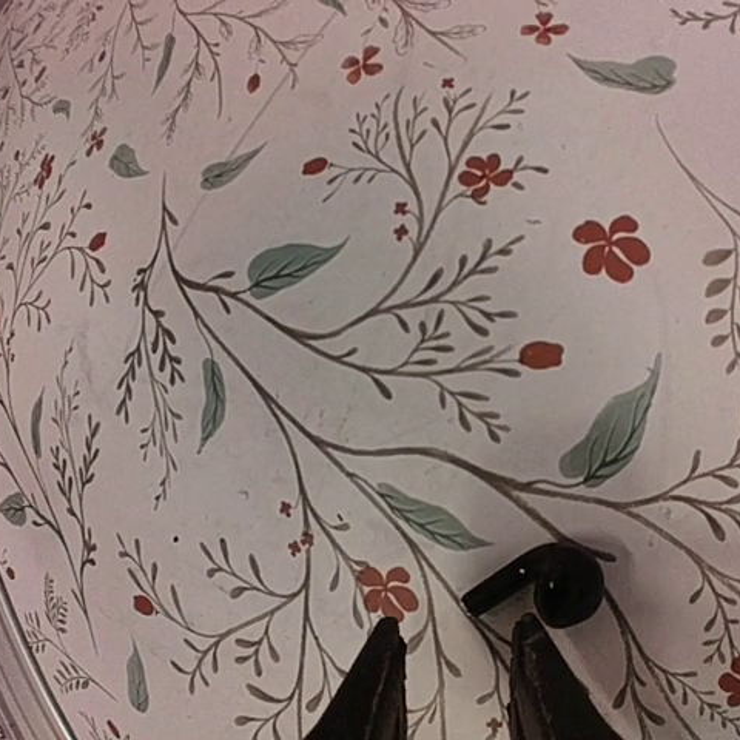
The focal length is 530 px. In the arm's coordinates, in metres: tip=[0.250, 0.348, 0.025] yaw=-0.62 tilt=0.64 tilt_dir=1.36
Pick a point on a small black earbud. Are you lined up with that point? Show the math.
Small black earbud: at (565, 574)
Where the gripper would land if lowered straight down: (477, 610)
Offset right in the picture ≈ 0.020 m
Offset up in the picture ≈ 0.010 m
Picture right, in the arm's axes = (cos(yaw), sin(yaw)) = (cos(-0.62), sin(-0.62)) = (0.814, -0.581)
Picture up, in the arm's axes = (-sin(yaw), cos(yaw)) = (0.581, 0.814)
Move = offset right · picture right + offset up · picture up = 0.020 · (0.814, -0.581) + 0.010 · (0.581, 0.814) = (0.022, -0.003) m
Goal = tip + move = (0.250, 0.348) + (0.022, -0.003) = (0.272, 0.345) m
Length of the move = √(0.022² + (-0.003)²) = 0.022 m
Lined up (within 0.02 m)? 0.022 ≥ 0.02, so no
